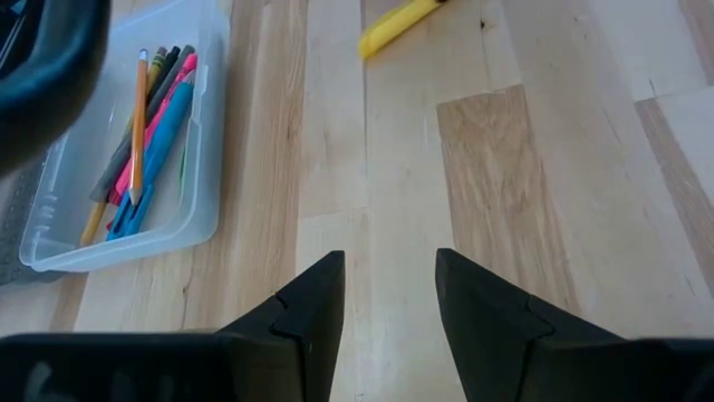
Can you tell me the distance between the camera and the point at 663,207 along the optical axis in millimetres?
149

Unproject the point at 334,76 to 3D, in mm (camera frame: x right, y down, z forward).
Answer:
(-17, -87, 246)

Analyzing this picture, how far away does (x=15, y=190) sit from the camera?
0.337 metres

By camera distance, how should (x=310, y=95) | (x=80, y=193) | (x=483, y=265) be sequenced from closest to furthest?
(x=483, y=265), (x=310, y=95), (x=80, y=193)

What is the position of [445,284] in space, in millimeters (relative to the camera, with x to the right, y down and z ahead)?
(22, 21, 94)

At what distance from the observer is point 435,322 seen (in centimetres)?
16.5

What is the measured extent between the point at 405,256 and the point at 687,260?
0.373 ft

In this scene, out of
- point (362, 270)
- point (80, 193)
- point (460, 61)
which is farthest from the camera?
point (80, 193)

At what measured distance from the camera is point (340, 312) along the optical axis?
0.311ft

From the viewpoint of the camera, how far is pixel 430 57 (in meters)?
0.222

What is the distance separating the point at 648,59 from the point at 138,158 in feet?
1.040

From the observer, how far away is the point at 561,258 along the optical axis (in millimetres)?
156

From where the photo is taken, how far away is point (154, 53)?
327 mm

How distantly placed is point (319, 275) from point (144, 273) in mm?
211

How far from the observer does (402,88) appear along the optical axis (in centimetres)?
22.1

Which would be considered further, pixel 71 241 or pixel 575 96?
pixel 71 241

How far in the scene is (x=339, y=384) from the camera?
0.171 metres

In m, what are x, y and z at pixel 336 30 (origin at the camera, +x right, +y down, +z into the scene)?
(-0.017, -0.127, 0.263)

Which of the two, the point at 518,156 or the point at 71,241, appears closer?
the point at 518,156

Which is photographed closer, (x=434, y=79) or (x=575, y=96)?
(x=575, y=96)

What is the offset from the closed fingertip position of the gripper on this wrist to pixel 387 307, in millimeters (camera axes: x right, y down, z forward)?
(3, 31, 66)

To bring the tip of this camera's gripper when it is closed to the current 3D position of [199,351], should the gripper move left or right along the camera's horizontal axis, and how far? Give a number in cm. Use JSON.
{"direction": "left", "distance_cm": 2.6}

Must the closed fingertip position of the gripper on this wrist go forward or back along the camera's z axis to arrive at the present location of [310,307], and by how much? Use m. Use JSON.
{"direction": "back", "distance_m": 0.041}

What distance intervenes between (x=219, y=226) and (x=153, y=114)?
125mm

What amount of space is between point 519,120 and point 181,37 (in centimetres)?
29.3

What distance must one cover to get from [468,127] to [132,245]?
0.202 m

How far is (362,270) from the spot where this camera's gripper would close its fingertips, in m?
0.080
